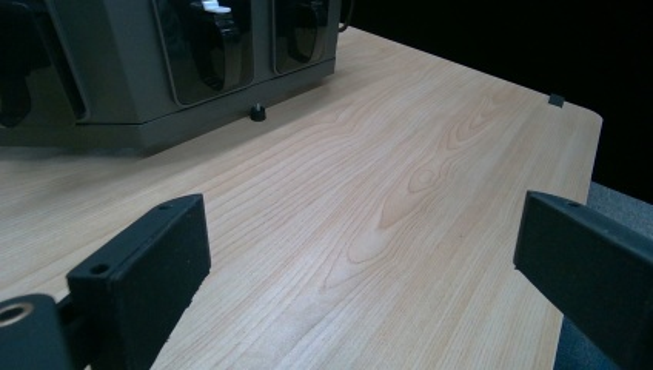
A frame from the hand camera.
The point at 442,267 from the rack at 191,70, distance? 23.8 cm
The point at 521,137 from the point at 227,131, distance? 33.5 cm
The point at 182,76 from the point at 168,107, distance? 2.7 cm
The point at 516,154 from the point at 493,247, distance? 16.2 cm
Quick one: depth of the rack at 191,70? 26.2 cm
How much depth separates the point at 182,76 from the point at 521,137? 13.6 cm
